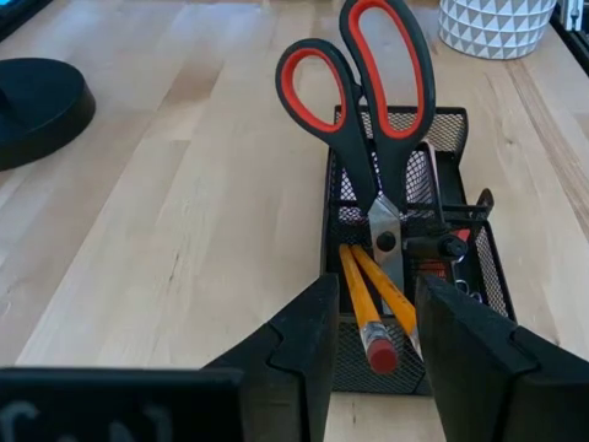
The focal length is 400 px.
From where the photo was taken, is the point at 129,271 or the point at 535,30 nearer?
the point at 129,271

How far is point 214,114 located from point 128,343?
241 mm

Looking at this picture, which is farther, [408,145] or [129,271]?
[129,271]

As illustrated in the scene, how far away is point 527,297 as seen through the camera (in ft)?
0.83

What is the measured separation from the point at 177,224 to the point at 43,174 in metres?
0.14

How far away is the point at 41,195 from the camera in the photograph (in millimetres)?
341

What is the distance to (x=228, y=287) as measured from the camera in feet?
0.90

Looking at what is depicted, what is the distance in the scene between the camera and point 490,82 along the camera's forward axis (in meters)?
0.43

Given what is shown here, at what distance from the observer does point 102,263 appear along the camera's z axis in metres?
0.29

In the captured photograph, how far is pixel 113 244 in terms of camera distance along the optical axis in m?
0.30

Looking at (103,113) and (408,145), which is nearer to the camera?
(408,145)

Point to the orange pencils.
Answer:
(368, 298)

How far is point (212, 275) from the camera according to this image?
0.919ft

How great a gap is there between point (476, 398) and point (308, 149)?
0.32 metres

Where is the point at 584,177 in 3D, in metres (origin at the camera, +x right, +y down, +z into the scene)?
(0.254, -0.038, 0.324)

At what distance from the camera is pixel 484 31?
1.418 ft

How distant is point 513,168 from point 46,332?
0.37 metres

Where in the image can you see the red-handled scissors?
[362,104]

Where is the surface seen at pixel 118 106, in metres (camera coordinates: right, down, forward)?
(-0.179, -0.118, 0.425)
